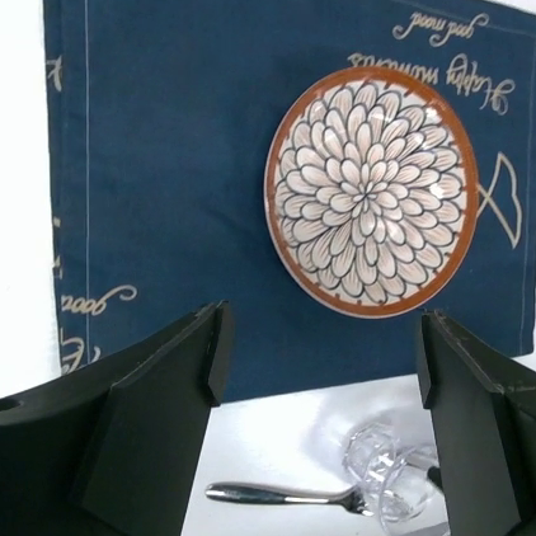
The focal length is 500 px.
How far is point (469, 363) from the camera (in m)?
0.098
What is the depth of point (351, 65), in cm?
42.7
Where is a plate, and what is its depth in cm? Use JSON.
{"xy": [372, 178], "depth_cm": 43.8}
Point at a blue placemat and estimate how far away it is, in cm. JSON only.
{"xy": [180, 55], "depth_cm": 36.3}
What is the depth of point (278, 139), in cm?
36.5
